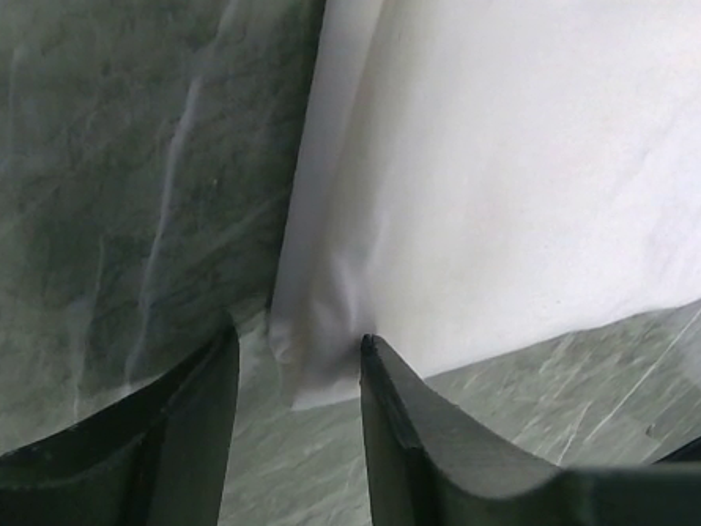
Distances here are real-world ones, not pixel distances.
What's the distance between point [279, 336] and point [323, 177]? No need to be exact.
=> 45mm
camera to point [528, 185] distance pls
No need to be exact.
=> 156mm
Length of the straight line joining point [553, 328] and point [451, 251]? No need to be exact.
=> 63mm
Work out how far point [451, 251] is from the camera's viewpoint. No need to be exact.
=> 155mm
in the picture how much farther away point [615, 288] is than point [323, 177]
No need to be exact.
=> 76mm
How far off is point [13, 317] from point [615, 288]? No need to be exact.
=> 175mm
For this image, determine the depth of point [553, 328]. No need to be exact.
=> 197mm
